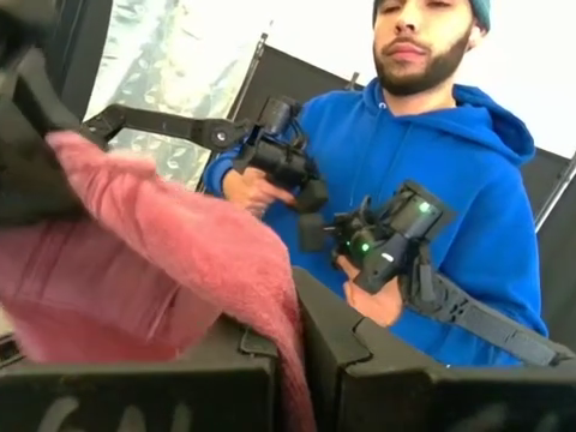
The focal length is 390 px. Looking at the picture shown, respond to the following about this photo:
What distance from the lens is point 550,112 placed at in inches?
77.41

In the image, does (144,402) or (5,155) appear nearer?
(144,402)

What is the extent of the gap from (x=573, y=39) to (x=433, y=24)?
1.717 metres

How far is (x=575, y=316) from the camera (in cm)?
194.4

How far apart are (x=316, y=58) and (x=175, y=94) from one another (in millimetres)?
852

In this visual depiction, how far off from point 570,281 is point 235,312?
2.315 m

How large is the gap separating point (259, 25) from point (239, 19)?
0.403ft

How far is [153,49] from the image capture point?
2.188 meters

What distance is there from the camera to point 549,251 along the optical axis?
1942 millimetres

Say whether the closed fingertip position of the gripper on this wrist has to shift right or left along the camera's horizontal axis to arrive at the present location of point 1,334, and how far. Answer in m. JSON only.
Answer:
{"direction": "left", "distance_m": 0.486}

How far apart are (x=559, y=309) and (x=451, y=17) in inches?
69.95

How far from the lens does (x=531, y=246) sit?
0.732 metres

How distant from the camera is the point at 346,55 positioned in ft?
7.581

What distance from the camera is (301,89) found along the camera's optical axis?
221.6cm

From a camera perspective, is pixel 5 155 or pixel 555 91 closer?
pixel 5 155

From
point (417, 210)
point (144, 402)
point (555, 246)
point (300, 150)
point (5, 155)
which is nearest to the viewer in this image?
point (144, 402)

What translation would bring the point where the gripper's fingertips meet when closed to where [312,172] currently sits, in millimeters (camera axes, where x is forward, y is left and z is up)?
(671, -46, 107)

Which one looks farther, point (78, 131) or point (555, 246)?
point (555, 246)

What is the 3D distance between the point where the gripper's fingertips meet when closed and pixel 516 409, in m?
0.075

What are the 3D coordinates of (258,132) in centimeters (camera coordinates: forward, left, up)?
(71.6, 5.6, 15.4)

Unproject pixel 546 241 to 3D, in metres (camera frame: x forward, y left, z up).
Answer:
(1.942, -1.223, -0.123)

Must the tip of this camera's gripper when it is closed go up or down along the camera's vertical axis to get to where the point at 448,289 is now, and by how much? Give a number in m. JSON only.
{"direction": "down", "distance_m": 0.091}

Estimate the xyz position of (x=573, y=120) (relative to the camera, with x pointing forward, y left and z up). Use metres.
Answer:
(1.964, -1.353, 0.455)

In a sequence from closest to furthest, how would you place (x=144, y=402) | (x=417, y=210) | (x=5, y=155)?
(x=144, y=402) < (x=5, y=155) < (x=417, y=210)

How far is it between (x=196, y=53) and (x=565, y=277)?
2.238m

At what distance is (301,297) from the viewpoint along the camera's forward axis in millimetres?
87

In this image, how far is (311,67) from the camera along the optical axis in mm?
2206
